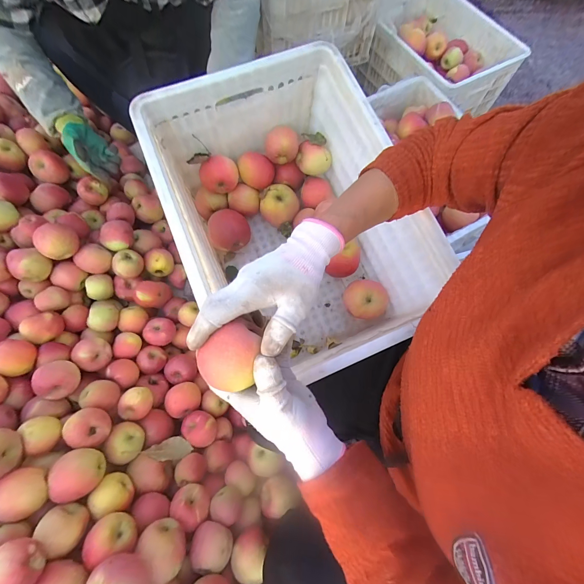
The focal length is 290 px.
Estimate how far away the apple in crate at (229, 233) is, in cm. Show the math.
Opposite edges: (227, 208), (227, 253)
Physical size ≈ 9.6 cm
Apparent size = 253 - 208 = 45 px
Distance from the camera = focal length × physical size / apparent size = 290 × 9.6 / 45 = 61.9 cm
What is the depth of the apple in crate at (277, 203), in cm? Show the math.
Opposite edges: (277, 183), (277, 228)
Physical size ≈ 9.8 cm
Apparent size = 228 - 183 = 45 px
Distance from the camera = focal length × physical size / apparent size = 290 × 9.8 / 45 = 63.2 cm
